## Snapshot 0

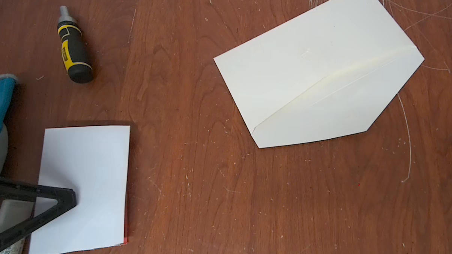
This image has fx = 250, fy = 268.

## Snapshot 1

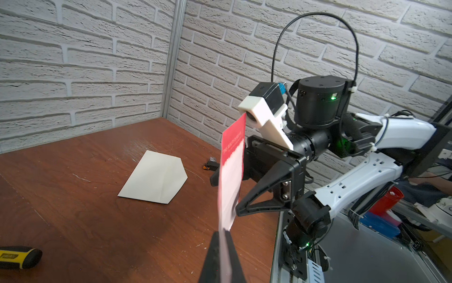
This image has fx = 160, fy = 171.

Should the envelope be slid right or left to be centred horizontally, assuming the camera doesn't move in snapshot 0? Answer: Left.
